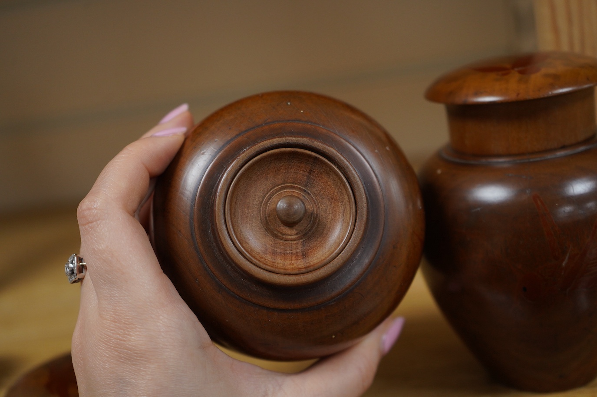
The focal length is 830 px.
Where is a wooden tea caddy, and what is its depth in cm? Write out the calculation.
Location: (289, 225)
Opposite edges: (186, 141), (394, 306)
Apparent size = √((394 - 186)² + (306 - 141)²) = 265 px
True size ≈ 9.3 cm
Distance = focal length × true size / apparent size = 830 × 9.3 / 265 = 29.1 cm
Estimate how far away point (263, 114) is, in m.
0.297
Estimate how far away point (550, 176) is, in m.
0.304
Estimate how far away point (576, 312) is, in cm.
31.1
